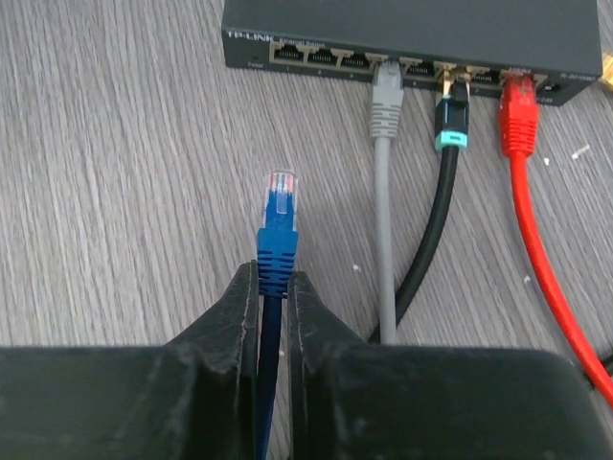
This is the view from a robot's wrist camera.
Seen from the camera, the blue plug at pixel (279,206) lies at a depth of 13.9 centimeters.
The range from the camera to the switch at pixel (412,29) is 17.1 centimeters.
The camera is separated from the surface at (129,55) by 18.3 centimeters.
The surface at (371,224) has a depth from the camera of 17.7 centimeters.
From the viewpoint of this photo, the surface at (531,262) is 17.2 centimeters away.
